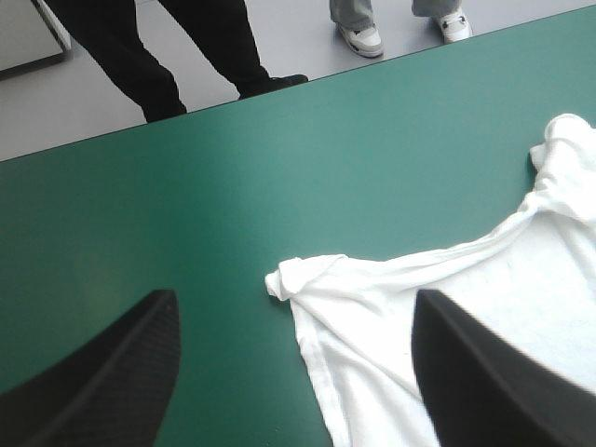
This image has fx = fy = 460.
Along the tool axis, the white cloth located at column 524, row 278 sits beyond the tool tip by 0.302 m.
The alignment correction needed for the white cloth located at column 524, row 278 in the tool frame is 0.231 m to the right and 0.165 m down.
